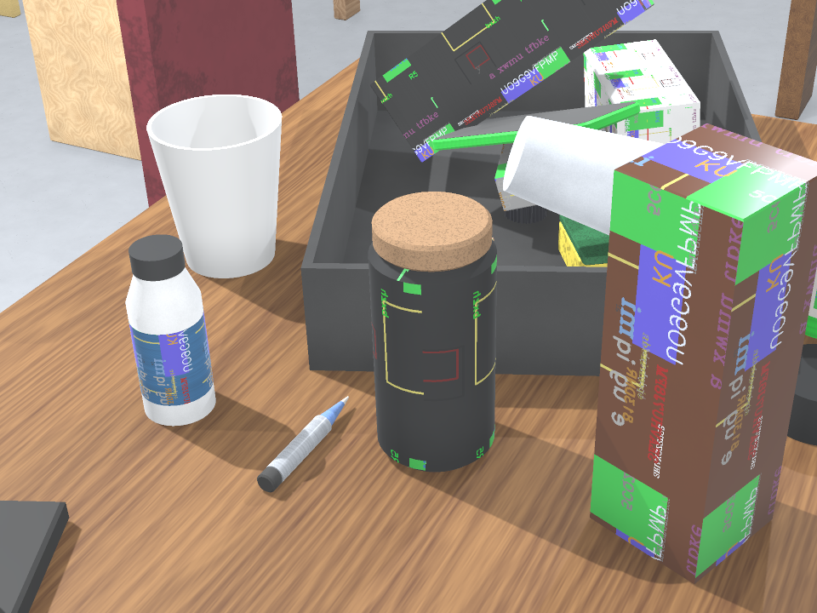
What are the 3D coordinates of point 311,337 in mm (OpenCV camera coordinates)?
(-60, 19, 767)

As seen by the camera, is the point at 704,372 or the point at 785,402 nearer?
the point at 704,372

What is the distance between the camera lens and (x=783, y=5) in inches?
144.51

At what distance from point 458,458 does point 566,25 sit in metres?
0.371

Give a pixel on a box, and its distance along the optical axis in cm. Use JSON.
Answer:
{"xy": [701, 343], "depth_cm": 54.9}

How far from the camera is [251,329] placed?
2.697 feet

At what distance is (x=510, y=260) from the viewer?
34.74 inches

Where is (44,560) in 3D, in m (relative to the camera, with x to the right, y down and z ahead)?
(-0.186, 0.130, 0.632)

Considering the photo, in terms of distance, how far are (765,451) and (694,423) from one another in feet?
0.207

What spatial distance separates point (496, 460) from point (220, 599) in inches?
6.96

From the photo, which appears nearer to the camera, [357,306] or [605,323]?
[605,323]

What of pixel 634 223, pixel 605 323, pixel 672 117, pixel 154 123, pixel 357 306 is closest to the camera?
pixel 634 223

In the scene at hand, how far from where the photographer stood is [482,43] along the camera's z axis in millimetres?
922

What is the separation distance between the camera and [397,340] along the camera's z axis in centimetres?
64.6

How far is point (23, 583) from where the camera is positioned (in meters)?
0.610

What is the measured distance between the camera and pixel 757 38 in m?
3.451

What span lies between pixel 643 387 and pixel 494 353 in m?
0.108

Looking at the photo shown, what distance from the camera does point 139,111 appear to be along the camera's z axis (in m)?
2.105
